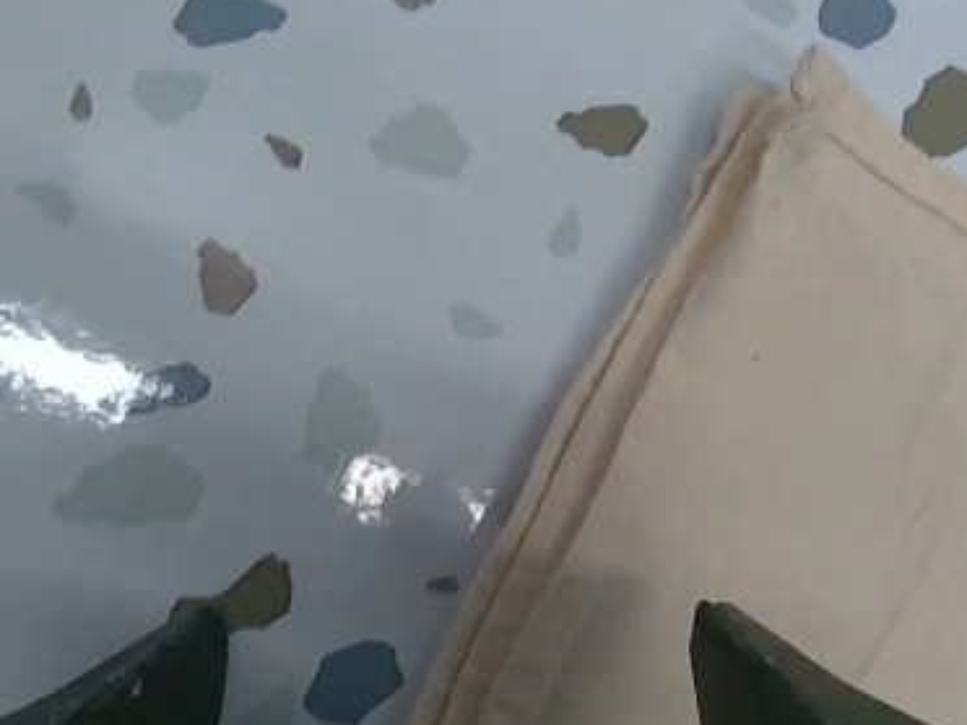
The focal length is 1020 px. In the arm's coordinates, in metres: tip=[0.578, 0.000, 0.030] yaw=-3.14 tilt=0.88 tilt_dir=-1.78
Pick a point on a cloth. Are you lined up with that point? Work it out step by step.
Cloth: pixel (872, 419)
Where the gripper would land if lowered straight down: (442, 607)
Offset right in the image ≈ 0.077 m
Offset up in the image ≈ 0.032 m
Image right, in the arm's axes = (cos(yaw), sin(yaw)) = (cos(-3.14), sin(-3.14)) = (-1.000, -0.002)
Image up, in the arm's axes = (-sin(yaw), cos(yaw)) = (0.002, -1.000)
Move = offset right · image right + offset up · image up = 0.077 · (-1.000, -0.002) + 0.032 · (0.002, -1.000) = (-0.077, -0.032) m
Goal = tip + move = (0.578, 0.000) + (-0.077, -0.032) = (0.501, -0.032) m
Length of the move = √((-0.077)² + (-0.032)²) = 0.083 m
Lined up (within 0.02 m)? 0.083 ≥ 0.02, so no
